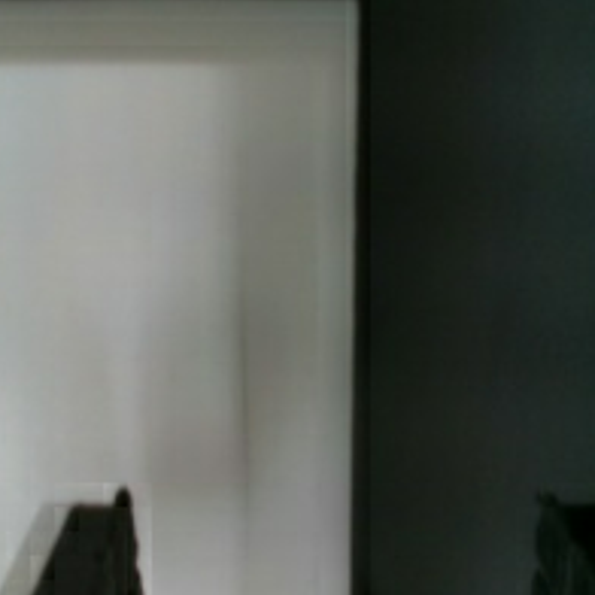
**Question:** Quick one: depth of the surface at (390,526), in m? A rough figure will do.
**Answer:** about 0.21 m

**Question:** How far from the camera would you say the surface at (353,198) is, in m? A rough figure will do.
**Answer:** about 0.18 m

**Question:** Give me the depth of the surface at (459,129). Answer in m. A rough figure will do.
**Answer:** about 0.18 m

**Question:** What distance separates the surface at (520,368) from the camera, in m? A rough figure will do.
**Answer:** about 0.20 m

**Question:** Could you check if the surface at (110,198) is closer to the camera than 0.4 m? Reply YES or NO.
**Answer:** YES

